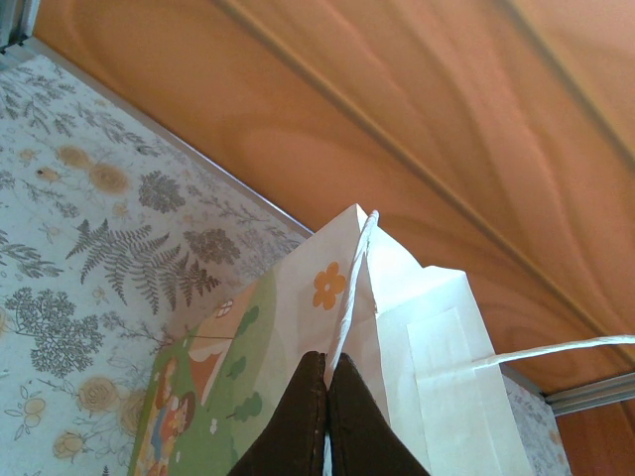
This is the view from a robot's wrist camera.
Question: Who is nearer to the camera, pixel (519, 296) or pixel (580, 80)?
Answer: pixel (580, 80)

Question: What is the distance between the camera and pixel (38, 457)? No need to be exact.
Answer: 274 mm

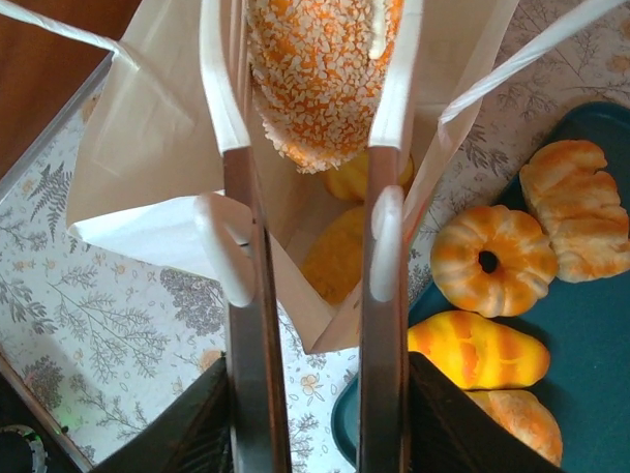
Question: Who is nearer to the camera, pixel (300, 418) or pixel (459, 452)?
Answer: pixel (459, 452)

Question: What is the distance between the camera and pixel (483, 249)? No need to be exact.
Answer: 315 mm

